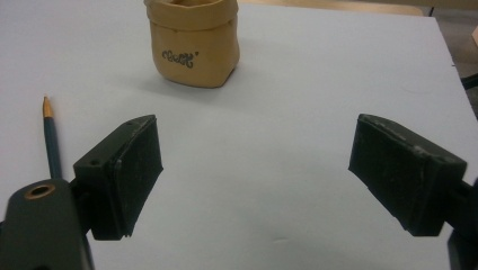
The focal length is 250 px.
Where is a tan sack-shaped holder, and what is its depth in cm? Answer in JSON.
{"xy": [193, 25], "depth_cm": 19.3}
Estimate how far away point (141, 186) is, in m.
0.084
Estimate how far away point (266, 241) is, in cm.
13.6
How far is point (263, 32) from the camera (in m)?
0.320
